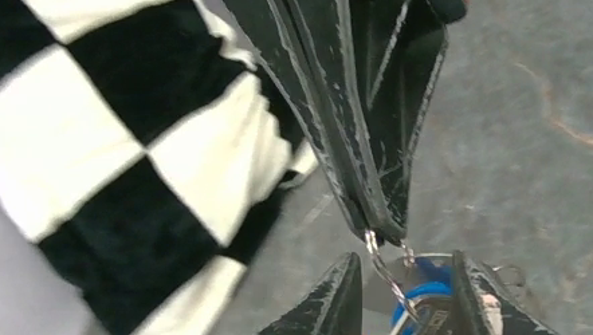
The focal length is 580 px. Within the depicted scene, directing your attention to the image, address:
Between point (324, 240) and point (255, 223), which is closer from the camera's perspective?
point (324, 240)

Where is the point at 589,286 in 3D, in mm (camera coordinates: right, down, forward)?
(238, 97, 435)

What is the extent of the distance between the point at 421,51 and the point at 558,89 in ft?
1.512

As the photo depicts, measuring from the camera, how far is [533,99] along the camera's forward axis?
59.5 cm

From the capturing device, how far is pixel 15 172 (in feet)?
2.170

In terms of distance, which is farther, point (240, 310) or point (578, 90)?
point (240, 310)

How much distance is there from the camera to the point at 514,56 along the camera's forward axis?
65.4 centimetres

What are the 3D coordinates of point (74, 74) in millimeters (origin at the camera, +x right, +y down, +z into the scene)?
(-218, -93, 642)

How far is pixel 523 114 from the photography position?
59.0 cm

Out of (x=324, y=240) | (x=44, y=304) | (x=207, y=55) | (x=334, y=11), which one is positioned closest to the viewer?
(x=334, y=11)

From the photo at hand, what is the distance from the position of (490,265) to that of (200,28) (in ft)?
1.379

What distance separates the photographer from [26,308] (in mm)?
770

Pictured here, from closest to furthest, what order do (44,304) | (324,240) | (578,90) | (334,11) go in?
(334,11), (578,90), (324,240), (44,304)

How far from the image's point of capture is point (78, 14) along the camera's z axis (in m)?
0.647

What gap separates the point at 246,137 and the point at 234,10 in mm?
521

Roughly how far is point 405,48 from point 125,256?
52.6 centimetres

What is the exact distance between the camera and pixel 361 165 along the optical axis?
15.7 cm

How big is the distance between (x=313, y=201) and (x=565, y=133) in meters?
0.297

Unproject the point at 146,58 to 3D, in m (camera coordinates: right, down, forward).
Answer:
(-0.153, -0.115, 0.660)

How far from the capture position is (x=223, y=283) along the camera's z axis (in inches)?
26.31

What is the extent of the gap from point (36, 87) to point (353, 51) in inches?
21.62

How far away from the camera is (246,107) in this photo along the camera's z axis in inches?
27.23

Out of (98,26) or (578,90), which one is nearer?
(578,90)
